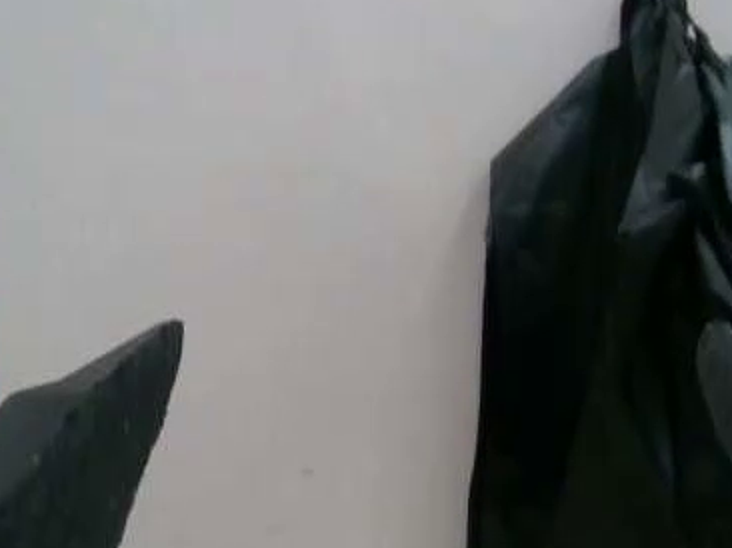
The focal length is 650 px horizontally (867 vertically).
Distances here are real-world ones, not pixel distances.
> What is the direct line distance between the point at (575, 111) and the point at (451, 137)? Round it.
Approx. 10 cm.
> Find out if the point at (387, 267) is farther than 40 cm from the camera
(Y/N)
Y.
> How far into the scene is the point at (567, 487), counting from the camera? Round it.
Approx. 52 cm.
